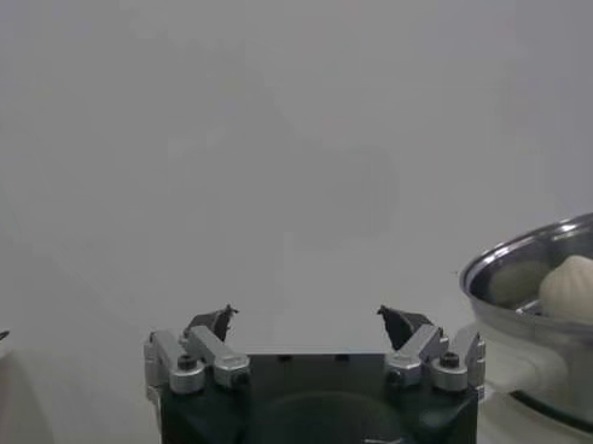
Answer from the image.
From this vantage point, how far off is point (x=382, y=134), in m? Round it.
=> Close to 0.65m.
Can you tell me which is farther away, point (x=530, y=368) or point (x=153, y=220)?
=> Farther: point (x=153, y=220)
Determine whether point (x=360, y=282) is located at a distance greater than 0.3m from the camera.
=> Yes
